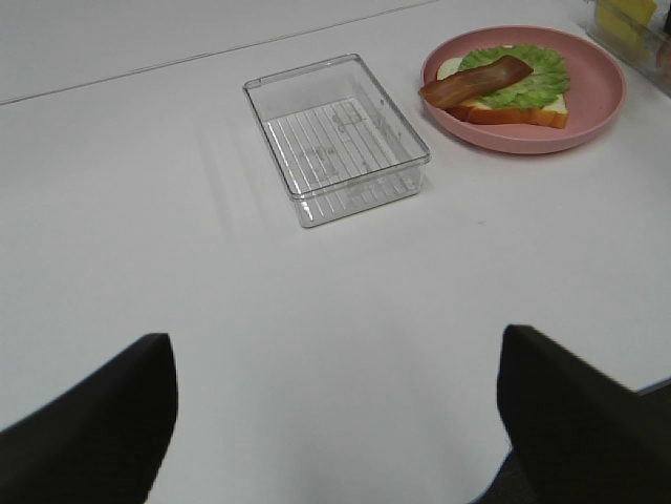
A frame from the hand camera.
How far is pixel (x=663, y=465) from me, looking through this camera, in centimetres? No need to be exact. 7 cm
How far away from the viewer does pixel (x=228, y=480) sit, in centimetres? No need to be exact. 34 cm
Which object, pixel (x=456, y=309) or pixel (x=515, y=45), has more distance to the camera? pixel (x=515, y=45)
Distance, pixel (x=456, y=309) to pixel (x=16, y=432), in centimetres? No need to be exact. 36 cm
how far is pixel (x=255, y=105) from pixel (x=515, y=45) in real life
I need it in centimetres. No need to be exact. 31 cm
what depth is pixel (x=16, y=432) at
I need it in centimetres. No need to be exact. 8 cm
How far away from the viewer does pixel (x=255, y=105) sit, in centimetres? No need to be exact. 57 cm
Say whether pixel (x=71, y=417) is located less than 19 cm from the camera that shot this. yes
